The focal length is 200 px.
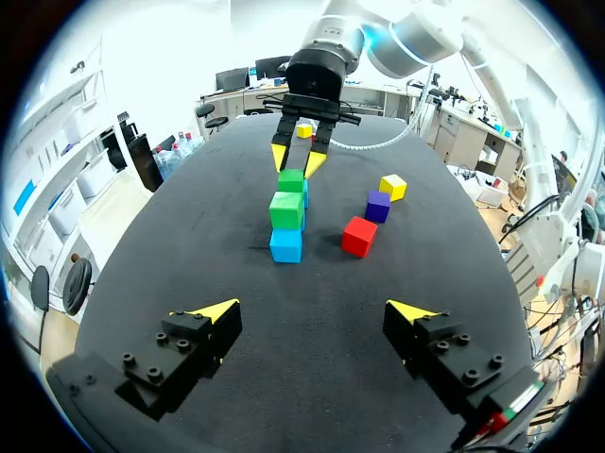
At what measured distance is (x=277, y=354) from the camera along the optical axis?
0.152 metres

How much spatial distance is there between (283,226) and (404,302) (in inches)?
6.05

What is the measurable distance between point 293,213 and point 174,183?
341mm

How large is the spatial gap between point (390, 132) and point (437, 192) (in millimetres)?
320

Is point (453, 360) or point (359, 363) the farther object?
point (359, 363)

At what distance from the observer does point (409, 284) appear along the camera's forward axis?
0.651 feet

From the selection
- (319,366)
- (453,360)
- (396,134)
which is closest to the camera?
(453,360)

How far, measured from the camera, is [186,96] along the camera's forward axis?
1.874 meters

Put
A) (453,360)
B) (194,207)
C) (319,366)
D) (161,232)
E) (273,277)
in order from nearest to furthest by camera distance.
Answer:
1. (453,360)
2. (319,366)
3. (273,277)
4. (161,232)
5. (194,207)

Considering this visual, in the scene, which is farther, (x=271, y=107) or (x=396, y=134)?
(x=396, y=134)

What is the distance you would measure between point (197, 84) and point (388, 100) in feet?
9.248

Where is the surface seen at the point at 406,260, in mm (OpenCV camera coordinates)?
(114, 37, 221)

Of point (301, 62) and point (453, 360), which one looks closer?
point (453, 360)

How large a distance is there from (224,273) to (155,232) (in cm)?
17.1

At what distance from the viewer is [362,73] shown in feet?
6.757

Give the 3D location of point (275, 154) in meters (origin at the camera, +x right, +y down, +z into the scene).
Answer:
(-0.046, -0.098, 0.238)

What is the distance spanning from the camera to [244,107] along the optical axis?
259.2 centimetres

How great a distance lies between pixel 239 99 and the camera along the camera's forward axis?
2.539 m

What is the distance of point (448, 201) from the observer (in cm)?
30.4

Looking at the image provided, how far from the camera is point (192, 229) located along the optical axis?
25.9 cm

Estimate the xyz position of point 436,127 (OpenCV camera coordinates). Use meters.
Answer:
(1.391, -1.154, 1.687)

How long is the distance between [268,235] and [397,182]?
20.6cm

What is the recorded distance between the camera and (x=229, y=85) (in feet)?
7.357
